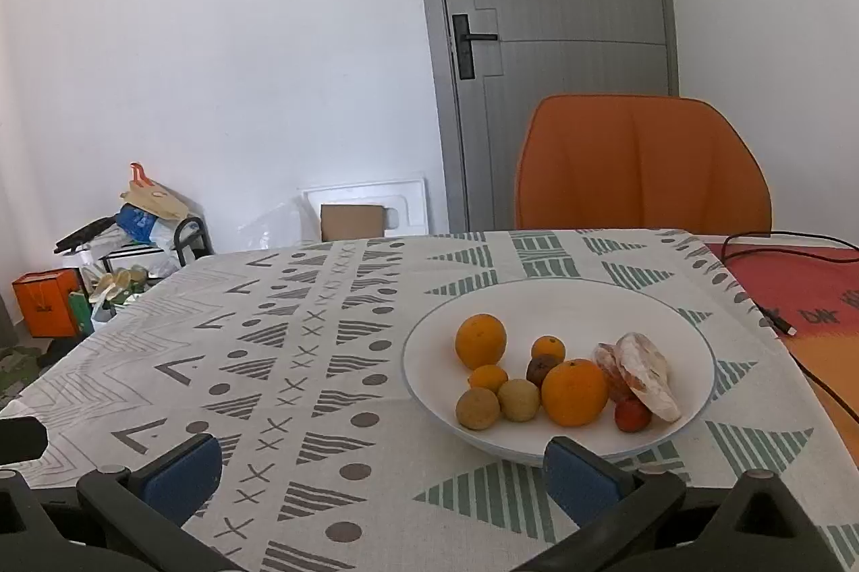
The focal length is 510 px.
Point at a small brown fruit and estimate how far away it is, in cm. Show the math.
Location: (479, 407)
Edge pixels: (455, 409), (500, 409)
Size in pixels = 500 - 455 = 45 px
Actual size ≈ 2.7 cm
Depth = focal length · actual size / size in pixels = 510 · 2.7 / 45 = 30.6 cm
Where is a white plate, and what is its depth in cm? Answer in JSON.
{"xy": [580, 312], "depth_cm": 37.3}
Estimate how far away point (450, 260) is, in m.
0.548
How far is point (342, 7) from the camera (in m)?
1.530
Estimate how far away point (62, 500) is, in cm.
7.6
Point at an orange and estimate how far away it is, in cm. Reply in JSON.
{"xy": [576, 388], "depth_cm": 27.8}
